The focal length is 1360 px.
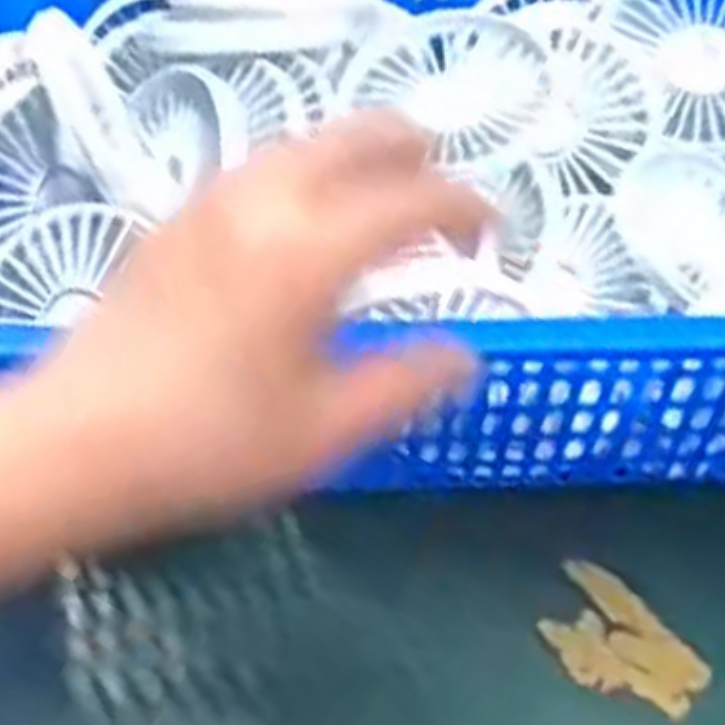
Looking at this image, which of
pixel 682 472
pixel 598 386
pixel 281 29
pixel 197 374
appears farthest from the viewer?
pixel 281 29

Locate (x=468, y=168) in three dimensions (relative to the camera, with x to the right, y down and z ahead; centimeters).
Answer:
(4.1, -7.4, 52.7)

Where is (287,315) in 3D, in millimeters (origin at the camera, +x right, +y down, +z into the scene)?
(-18, -11, 325)

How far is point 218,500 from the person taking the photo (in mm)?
325

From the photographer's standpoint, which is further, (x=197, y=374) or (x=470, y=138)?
(x=470, y=138)

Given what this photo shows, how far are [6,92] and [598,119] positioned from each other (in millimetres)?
226

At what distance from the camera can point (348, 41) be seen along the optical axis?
0.582m

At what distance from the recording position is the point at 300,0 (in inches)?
23.03

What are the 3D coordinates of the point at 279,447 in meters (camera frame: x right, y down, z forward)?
(-0.020, 0.020, 0.326)

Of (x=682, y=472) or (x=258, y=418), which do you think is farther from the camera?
(x=682, y=472)

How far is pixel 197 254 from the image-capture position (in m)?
0.340

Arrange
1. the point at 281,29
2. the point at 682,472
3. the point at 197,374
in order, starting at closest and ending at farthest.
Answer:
the point at 197,374, the point at 682,472, the point at 281,29

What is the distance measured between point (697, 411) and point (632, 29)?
0.184m

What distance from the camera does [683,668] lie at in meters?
0.460

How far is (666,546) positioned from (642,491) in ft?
0.084

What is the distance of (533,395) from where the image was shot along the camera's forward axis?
46.5 centimetres

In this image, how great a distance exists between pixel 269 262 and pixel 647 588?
0.739 ft

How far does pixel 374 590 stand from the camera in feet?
1.619

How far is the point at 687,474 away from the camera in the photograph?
512mm

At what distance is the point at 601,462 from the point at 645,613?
5.9cm

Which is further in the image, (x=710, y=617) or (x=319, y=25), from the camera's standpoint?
(x=319, y=25)

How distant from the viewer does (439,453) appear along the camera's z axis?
0.492m

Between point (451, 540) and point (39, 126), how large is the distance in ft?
0.714
